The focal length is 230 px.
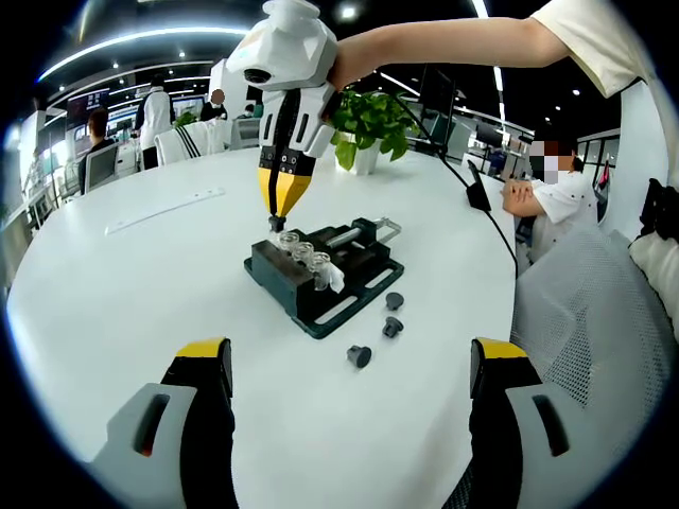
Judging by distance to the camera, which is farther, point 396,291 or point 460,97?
point 460,97

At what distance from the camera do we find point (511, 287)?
0.900 feet

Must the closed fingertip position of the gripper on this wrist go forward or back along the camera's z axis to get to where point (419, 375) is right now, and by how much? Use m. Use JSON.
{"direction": "forward", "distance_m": 0.041}

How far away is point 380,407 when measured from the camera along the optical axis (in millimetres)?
132

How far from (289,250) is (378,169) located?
2.321ft

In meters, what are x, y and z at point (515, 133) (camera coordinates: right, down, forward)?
(4.294, -2.902, 3.979)

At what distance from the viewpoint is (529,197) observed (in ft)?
1.823

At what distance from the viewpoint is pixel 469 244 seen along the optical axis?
0.380 m

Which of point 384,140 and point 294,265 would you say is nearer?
point 294,265

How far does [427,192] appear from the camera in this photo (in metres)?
0.647

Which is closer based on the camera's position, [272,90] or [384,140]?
[272,90]

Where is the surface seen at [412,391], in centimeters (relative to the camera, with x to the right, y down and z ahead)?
(5.1, 11.4, 14.4)

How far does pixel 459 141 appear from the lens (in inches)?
179.19

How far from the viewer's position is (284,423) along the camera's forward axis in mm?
112

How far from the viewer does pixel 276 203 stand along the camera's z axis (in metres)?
0.214

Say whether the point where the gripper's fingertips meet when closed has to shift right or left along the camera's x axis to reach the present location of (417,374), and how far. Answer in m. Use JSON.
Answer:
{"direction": "right", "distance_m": 0.055}

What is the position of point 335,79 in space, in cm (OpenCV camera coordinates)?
(-1.0, -14.4, 15.4)

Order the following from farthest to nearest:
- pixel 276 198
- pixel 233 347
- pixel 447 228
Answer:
pixel 447 228 > pixel 276 198 > pixel 233 347

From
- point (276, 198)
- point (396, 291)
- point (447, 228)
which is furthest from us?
point (447, 228)

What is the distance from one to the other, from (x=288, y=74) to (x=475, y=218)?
0.544 meters

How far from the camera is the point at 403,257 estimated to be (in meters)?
0.313

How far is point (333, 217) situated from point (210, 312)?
267 millimetres

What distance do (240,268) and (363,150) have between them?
53.3cm

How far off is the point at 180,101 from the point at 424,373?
6.907 m

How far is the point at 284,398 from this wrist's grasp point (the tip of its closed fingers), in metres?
0.071

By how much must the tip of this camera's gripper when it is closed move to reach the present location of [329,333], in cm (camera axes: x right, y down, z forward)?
(-1.9, 1.8, 7.1)

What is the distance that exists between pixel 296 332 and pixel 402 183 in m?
0.610
